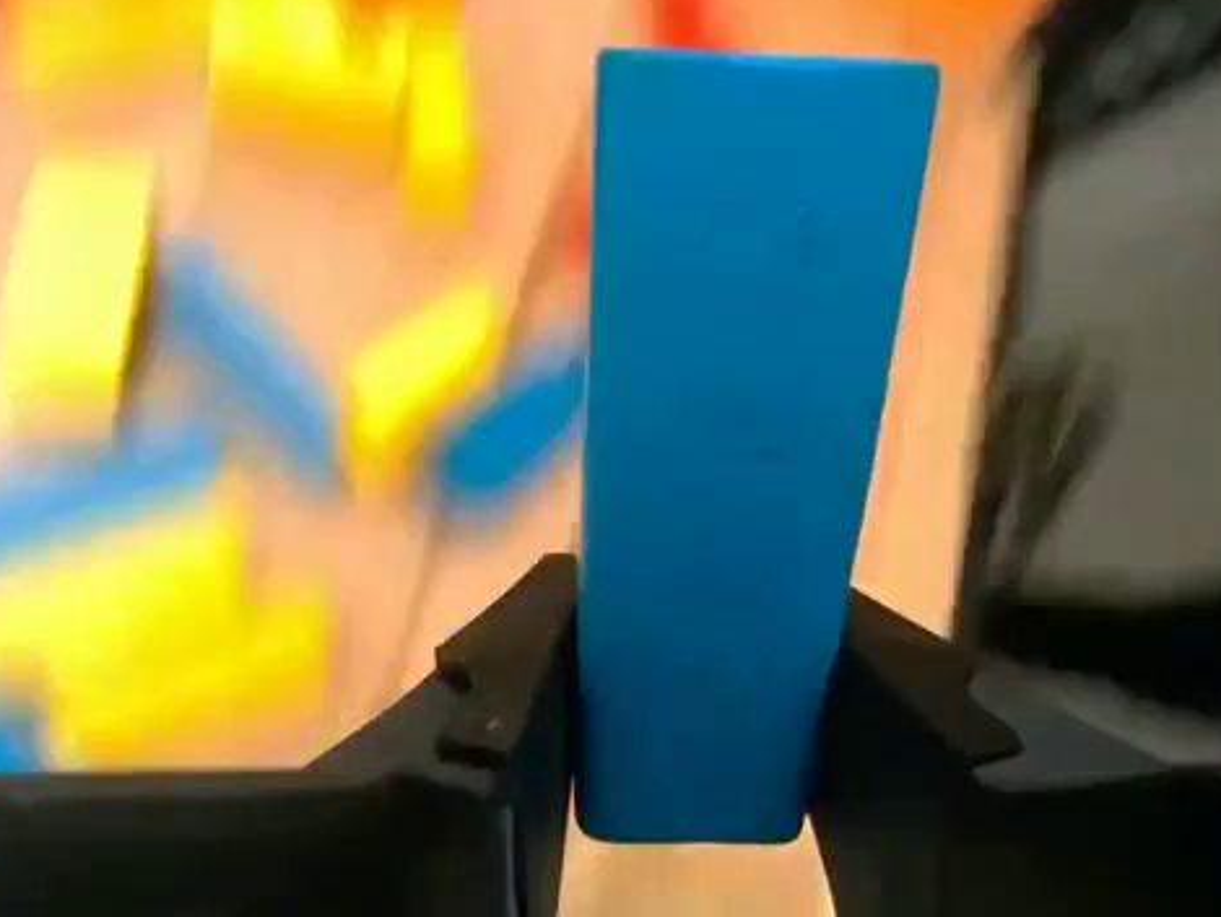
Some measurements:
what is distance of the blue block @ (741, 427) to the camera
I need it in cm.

The distance from the camera to the blue block @ (741, 427) is 7.4 cm.

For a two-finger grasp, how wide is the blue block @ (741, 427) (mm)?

For the blue block @ (741, 427), the width is 26 mm.

